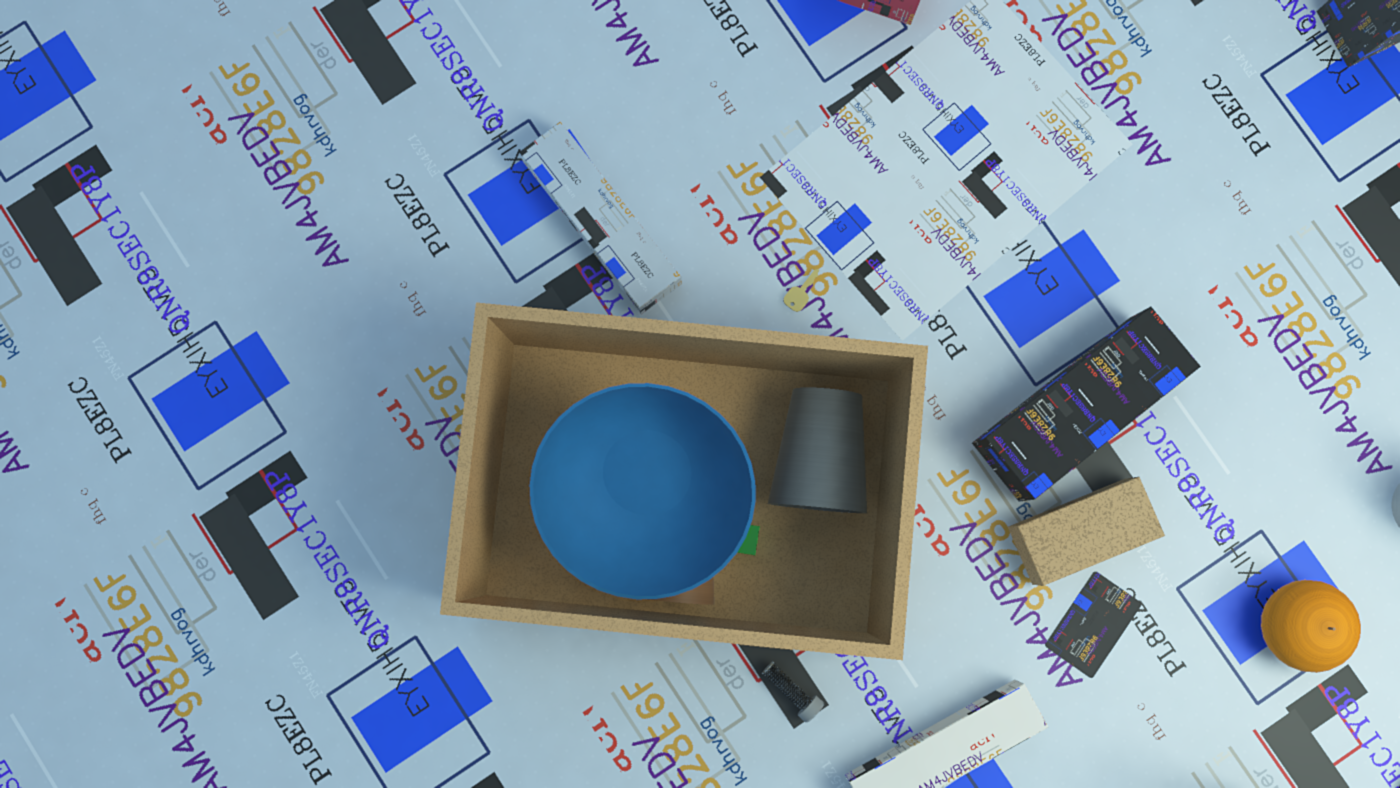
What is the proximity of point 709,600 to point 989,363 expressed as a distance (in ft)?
1.157

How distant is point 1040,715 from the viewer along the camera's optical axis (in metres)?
1.272

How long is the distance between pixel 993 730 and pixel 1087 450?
0.872ft

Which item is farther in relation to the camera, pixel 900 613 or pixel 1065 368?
pixel 1065 368

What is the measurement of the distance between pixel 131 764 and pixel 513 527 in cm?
41.4

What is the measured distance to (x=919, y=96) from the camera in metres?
1.376

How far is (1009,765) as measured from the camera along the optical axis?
1307mm

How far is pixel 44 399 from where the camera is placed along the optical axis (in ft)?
4.419

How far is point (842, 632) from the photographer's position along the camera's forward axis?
127.9 cm

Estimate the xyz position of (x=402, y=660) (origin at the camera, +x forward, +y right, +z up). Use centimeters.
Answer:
(132.0, -27.8, -24.9)

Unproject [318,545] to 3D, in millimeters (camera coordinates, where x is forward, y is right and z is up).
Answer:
(1331, -360, -143)

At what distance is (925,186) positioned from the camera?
1366 mm

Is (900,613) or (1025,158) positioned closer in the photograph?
(900,613)

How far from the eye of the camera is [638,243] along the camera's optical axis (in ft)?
4.341

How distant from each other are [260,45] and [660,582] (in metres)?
0.661

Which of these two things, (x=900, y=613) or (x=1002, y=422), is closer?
(x=900, y=613)

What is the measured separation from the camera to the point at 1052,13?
1.384 m
